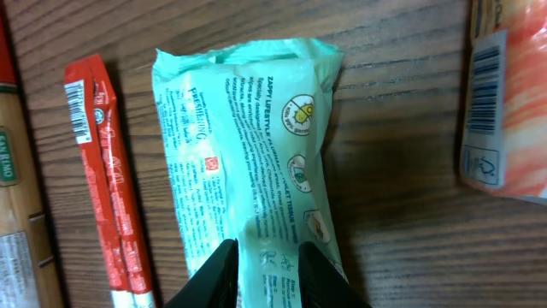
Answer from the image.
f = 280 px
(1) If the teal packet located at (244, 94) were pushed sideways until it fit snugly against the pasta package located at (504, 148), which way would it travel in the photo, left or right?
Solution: right
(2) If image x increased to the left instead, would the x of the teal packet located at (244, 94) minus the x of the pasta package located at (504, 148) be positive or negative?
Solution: positive
